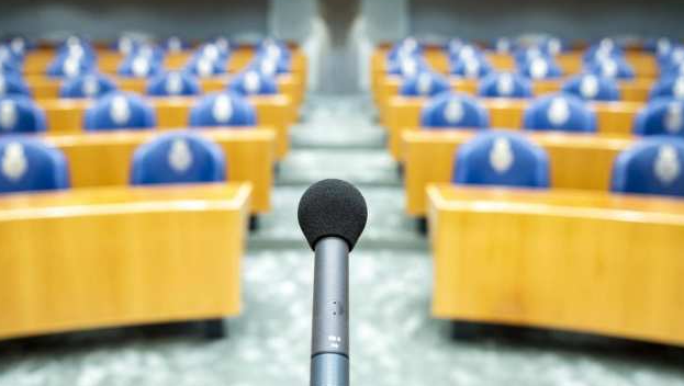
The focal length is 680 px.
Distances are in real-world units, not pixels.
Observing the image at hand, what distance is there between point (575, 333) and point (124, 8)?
629 inches

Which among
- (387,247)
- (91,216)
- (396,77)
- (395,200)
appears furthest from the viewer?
(396,77)

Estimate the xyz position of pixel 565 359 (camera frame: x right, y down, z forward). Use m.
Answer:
(0.99, 0.73, 3.02)

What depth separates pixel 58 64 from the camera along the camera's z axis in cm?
948

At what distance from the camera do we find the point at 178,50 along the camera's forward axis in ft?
43.5

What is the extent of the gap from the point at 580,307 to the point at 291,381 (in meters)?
1.26

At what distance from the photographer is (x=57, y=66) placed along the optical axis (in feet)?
30.4

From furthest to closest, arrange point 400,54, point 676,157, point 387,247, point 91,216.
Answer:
point 400,54
point 387,247
point 676,157
point 91,216

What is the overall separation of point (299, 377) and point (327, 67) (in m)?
11.8

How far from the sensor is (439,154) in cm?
438

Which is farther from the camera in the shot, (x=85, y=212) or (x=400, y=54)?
(x=400, y=54)

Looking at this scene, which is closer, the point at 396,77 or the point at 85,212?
the point at 85,212

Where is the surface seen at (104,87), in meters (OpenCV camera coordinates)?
(-2.31, -1.03, 6.58)

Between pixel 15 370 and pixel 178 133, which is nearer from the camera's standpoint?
pixel 15 370

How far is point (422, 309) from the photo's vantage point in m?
3.49

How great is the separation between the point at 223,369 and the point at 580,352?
1589mm

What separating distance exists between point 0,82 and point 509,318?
17.8 feet

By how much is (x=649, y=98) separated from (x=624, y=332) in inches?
178

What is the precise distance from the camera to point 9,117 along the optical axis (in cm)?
480

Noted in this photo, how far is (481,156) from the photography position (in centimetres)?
368

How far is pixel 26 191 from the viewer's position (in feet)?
11.4

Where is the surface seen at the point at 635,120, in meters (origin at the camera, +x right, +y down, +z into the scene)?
(2.18, -0.54, 5.09)

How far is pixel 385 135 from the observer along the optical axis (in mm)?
7223
